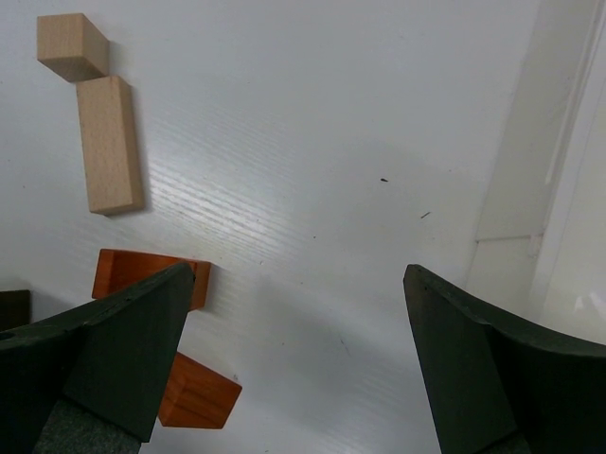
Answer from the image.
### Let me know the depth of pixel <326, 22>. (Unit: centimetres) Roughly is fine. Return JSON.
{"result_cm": 26}

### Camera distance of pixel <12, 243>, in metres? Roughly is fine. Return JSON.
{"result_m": 0.25}

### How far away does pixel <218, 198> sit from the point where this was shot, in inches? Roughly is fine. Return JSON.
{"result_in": 10}

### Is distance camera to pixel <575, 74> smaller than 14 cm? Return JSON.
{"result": false}

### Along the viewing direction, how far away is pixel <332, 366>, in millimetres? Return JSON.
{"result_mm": 234}

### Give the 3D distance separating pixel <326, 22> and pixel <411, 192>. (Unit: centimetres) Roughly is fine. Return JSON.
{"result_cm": 13}

